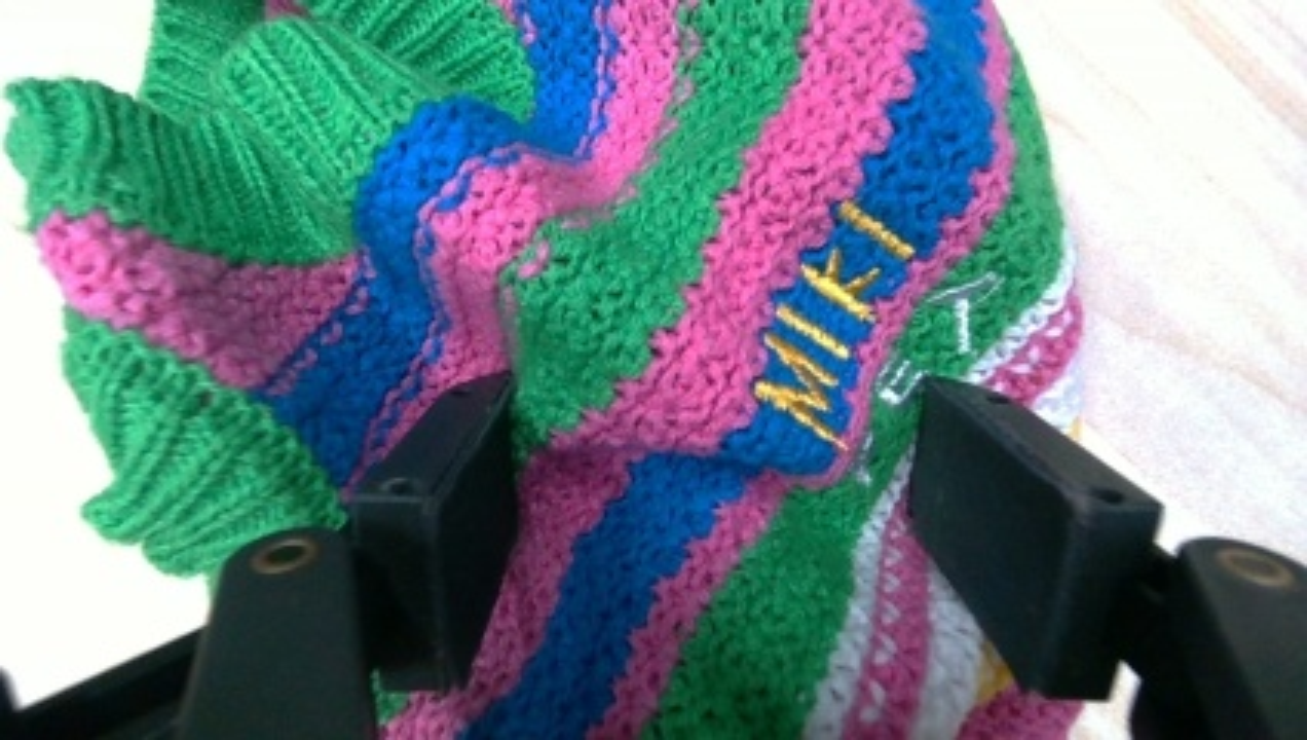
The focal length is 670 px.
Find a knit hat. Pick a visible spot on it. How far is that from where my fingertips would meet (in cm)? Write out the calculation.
Where the fingertips would meet: at (705, 408), depth: about 11.2 cm
Knit hat: at (692, 208), depth: about 8.0 cm
Ahead = object depth - fingertip depth = 8.0 - 11.2 = -3.2 cm
Right of the fingertips: about -0.4 cm
Down from the fingertips: about -2.6 cm
Straight-line distance = sqrt(ahead^2 + right^2 + down^2) = sqrt((-3.2)^2 + (-0.4)^2 + (-2.6)^2) = 4.1 cm
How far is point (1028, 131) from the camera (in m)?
0.084
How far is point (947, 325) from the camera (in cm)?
8.7
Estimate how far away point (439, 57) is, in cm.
9.7
